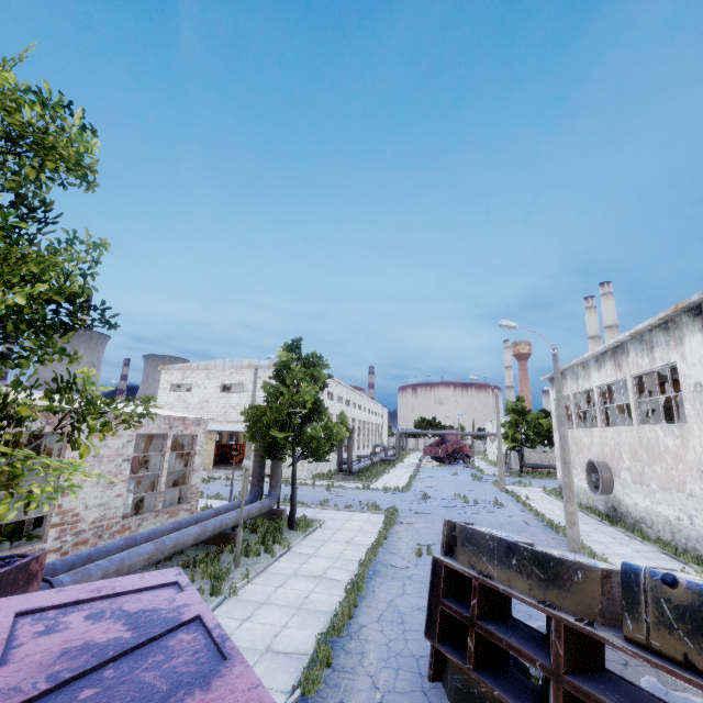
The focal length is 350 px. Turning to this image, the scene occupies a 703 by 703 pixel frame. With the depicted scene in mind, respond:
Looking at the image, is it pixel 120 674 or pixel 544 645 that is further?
pixel 544 645

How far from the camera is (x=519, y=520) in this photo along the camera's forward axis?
2033 cm

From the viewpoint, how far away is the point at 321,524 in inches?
677

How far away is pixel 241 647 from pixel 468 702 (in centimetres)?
468

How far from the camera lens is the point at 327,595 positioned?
10.1 m

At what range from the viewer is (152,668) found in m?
2.13

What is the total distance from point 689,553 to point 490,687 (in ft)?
50.1

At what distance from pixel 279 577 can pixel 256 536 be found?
469 cm

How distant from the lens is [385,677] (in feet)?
22.2

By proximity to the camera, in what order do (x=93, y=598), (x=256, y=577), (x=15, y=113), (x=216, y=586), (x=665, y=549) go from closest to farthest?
(x=93, y=598) < (x=15, y=113) < (x=216, y=586) < (x=256, y=577) < (x=665, y=549)

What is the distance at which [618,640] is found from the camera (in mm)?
4254

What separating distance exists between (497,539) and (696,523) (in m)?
14.1

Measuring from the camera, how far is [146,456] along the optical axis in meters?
17.8

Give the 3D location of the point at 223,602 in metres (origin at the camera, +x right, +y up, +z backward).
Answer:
(-3.44, -6.76, -9.46)

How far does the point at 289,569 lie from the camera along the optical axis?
11.9 m

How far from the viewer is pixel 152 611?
2.72m

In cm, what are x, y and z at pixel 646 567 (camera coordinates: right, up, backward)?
(363, -265, -432)

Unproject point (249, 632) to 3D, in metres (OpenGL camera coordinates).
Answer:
(-2.35, -6.48, -8.12)

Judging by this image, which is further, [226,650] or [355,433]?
[355,433]

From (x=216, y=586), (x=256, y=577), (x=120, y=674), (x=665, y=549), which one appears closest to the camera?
(x=120, y=674)

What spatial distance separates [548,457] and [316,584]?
162 feet

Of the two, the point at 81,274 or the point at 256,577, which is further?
the point at 256,577

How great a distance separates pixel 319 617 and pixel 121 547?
5998mm
